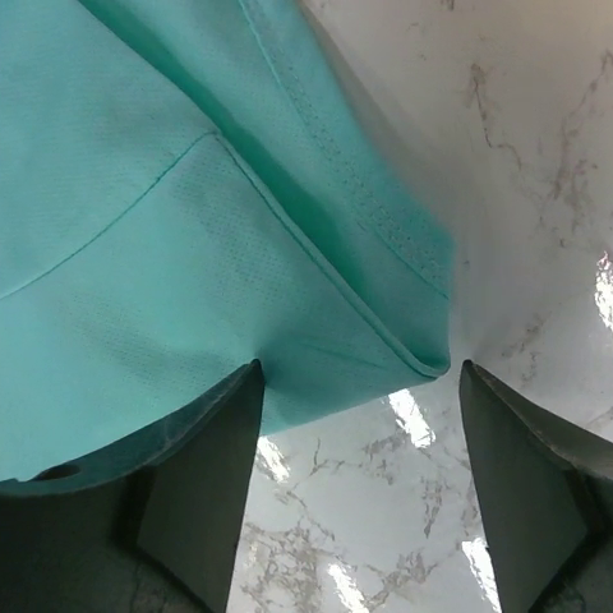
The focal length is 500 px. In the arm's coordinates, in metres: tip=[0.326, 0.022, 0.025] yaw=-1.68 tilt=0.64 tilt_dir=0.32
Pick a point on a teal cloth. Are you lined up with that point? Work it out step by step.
Teal cloth: at (183, 211)
Going straight down, the gripper lands at: (360, 377)
Gap right in the picture ≈ -0.055 m
Gap up in the picture ≈ 0.048 m
Picture right, in the arm's axes = (cos(yaw), sin(yaw)) = (cos(-1.68), sin(-1.68)) = (-0.109, -0.994)
Picture up, in the arm's axes = (-sin(yaw), cos(yaw)) = (0.994, -0.109)
Move = gap right × picture right + gap up × picture up = -0.055 × (-0.109, -0.994) + 0.048 × (0.994, -0.109) = (0.054, 0.049) m
Goal = tip + move = (0.326, 0.022) + (0.054, 0.049) = (0.380, 0.071) m
Length of the move = √(0.054² + 0.049²) = 0.073 m
Lined up (within 0.02 m)? 0.073 ≥ 0.02, so no
